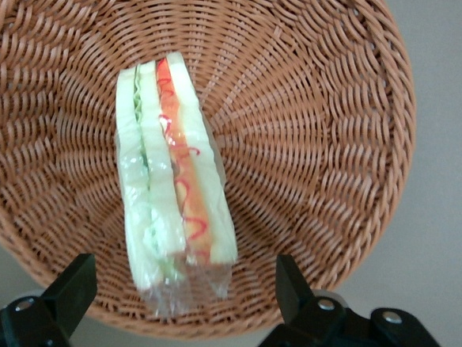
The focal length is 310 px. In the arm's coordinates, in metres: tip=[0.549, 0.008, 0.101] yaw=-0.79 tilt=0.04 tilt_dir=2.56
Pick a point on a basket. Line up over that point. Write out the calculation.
Basket: at (293, 51)
Where the gripper would land: (188, 259)
Gap right in the image ≈ 0.073 m
Gap up in the image ≈ 0.119 m
Image right, in the arm's axes = (cos(yaw), sin(yaw)) = (cos(-0.79), sin(-0.79)) = (0.704, -0.710)
Image up, in the arm's axes = (-sin(yaw), cos(yaw)) = (0.710, 0.704)
Move = gap right * image right + gap up * image up = 0.073 * (0.704, -0.710) + 0.119 * (0.710, 0.704) = (0.136, 0.032) m
New position = tip + move = (0.549, 0.008) + (0.136, 0.032) = (0.685, 0.040) m
Distance to move = sqrt(0.136^2 + 0.032^2) = 0.140 m
Lined up before the move (within 0.02 m)? 0.140 >= 0.02, so no
